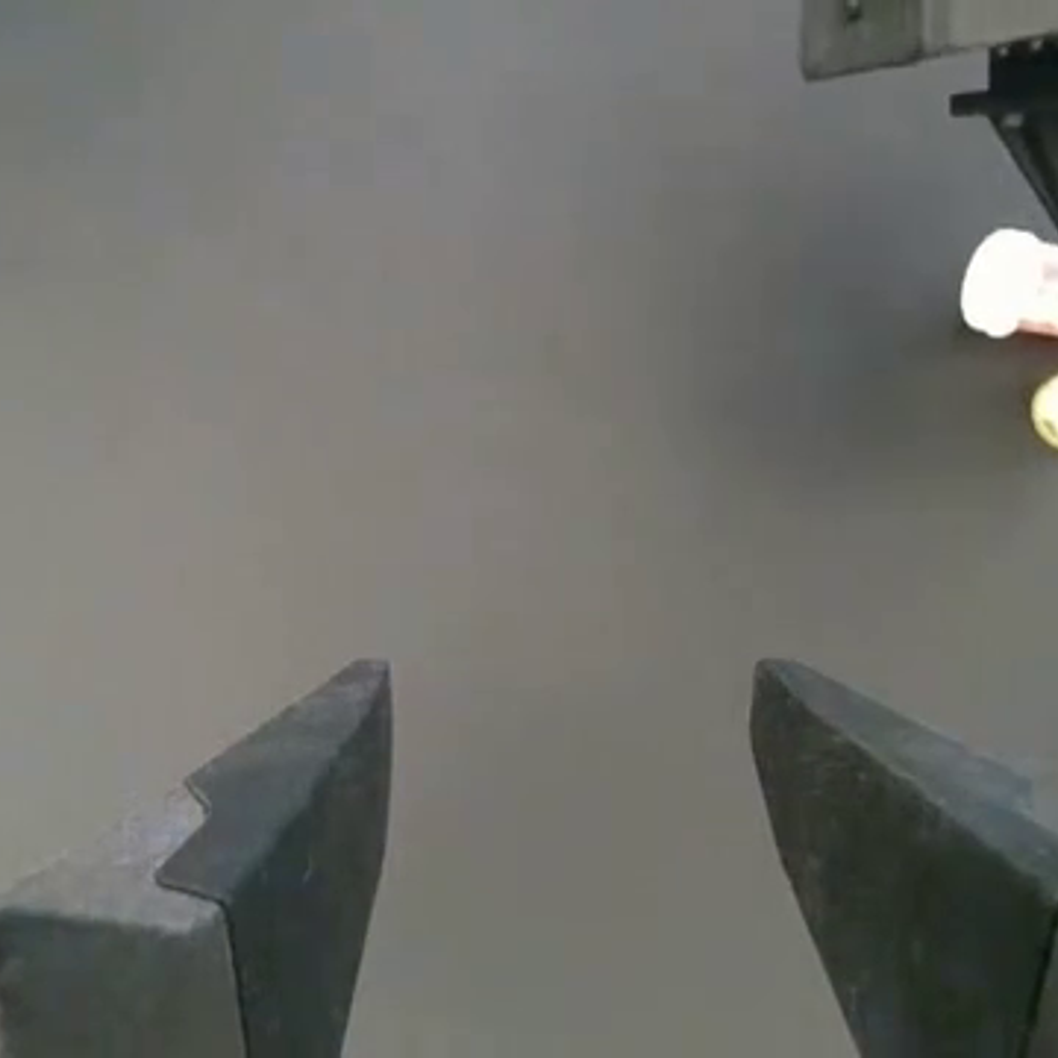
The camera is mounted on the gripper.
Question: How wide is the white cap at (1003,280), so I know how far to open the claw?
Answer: 0.019 m

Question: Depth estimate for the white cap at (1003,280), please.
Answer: 0.259 m

